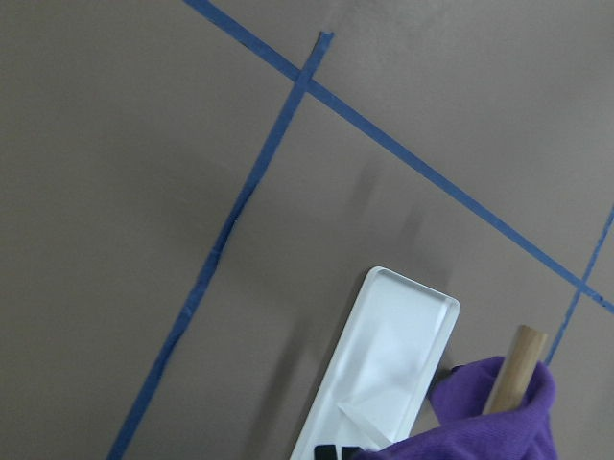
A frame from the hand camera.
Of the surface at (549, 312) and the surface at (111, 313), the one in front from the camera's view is the surface at (111, 313).
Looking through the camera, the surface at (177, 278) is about 0.28 m away.
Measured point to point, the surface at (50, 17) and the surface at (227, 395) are 0.25 m apart.
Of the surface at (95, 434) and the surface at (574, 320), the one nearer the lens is the surface at (95, 434).
